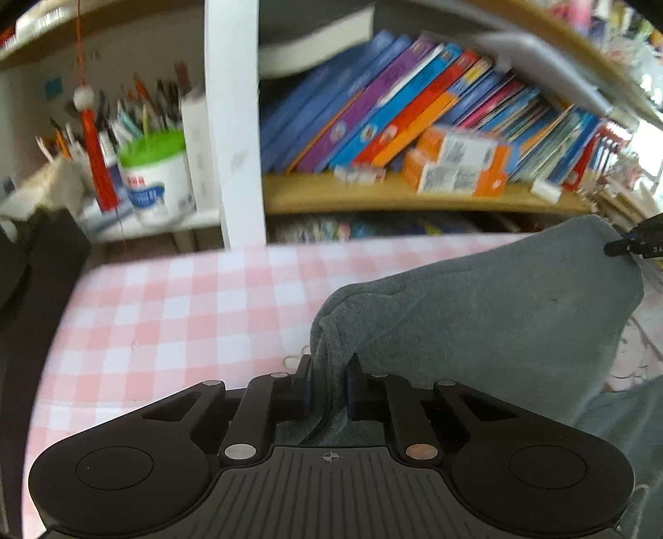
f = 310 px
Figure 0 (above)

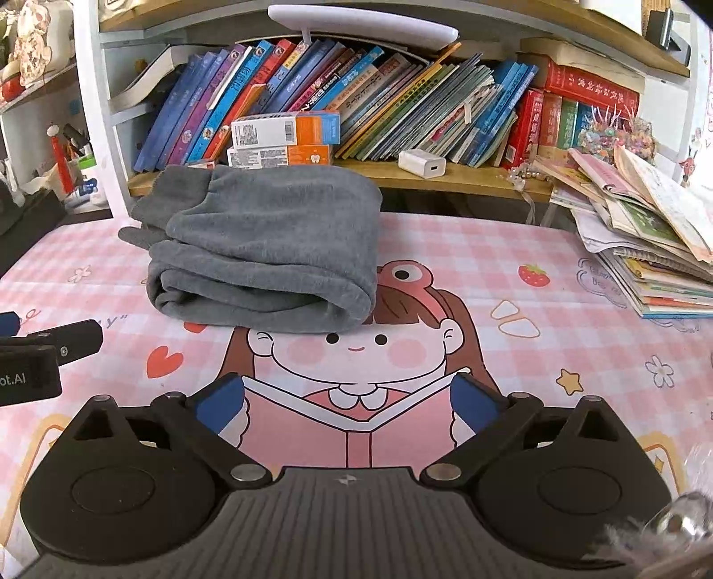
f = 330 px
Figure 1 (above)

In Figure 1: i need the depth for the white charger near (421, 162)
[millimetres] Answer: 397 millimeters
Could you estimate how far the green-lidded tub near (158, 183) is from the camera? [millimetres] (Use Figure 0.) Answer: 296 millimeters
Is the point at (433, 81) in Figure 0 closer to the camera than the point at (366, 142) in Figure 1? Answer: Yes
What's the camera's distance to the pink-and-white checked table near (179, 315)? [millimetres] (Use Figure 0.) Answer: 246 millimeters
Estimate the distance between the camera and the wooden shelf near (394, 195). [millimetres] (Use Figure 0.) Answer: 349 millimeters
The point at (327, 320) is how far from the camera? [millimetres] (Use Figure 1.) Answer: 252 millimeters
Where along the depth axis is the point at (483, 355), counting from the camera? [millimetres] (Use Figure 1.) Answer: 238 millimeters
